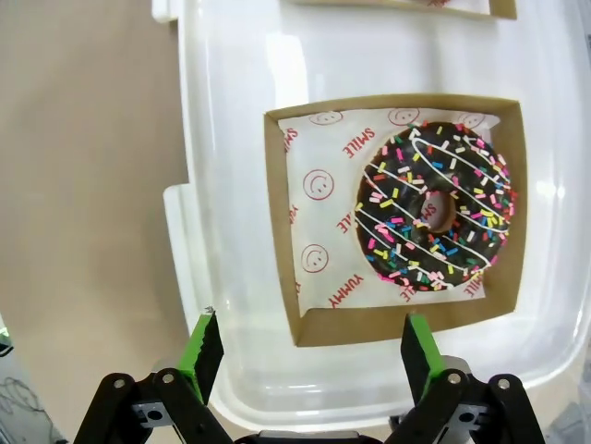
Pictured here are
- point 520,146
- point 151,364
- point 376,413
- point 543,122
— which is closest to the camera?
point 520,146

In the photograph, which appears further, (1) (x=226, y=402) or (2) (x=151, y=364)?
(2) (x=151, y=364)

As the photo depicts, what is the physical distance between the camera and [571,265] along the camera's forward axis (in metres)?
0.20

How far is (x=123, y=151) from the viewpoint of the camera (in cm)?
19.9

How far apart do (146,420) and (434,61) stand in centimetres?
23.0

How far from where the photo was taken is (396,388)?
22.4 cm

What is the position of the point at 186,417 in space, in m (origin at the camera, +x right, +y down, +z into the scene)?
(-0.030, 0.051, 0.077)

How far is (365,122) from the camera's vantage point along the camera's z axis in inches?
7.19

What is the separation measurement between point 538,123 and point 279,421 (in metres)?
0.28

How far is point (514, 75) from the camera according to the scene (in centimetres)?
17.2

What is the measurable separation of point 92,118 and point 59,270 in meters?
0.13

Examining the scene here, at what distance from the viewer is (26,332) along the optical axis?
245 mm

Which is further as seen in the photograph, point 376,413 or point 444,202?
point 376,413

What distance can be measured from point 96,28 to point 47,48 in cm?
5.1

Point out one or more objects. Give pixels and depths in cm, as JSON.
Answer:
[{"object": "sprinkled chocolate donut", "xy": [435, 215], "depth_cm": 17.5}]

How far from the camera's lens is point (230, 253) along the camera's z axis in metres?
0.21

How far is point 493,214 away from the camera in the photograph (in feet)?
0.52

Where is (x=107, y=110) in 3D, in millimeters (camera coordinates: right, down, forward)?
(-129, -81, 193)
